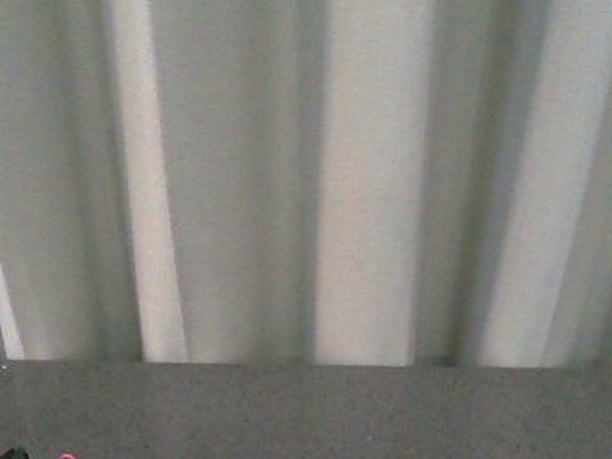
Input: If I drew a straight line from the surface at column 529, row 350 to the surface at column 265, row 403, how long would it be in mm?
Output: 247 mm
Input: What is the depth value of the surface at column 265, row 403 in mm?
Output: 589 mm
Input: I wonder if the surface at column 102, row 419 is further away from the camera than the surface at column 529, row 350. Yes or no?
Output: no
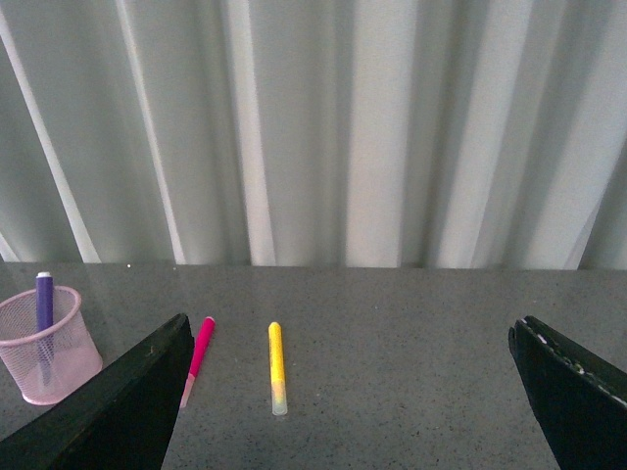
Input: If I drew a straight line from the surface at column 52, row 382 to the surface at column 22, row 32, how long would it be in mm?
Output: 427 mm
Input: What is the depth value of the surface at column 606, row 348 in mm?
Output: 488 mm
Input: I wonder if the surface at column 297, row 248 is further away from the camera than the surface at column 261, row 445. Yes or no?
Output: yes
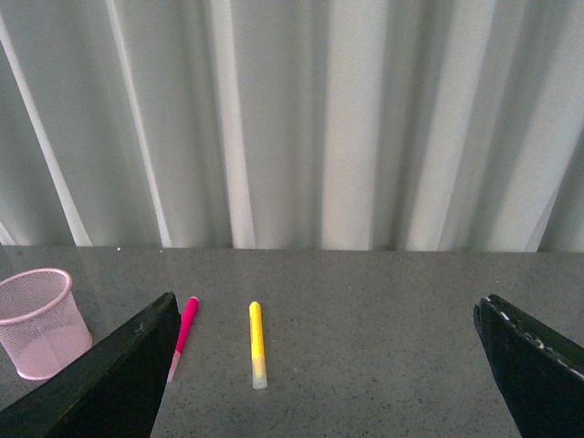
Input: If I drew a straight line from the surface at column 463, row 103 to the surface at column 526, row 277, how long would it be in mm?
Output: 296 mm
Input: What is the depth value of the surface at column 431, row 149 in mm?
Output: 567 mm
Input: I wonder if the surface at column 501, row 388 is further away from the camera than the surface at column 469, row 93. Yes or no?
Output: no
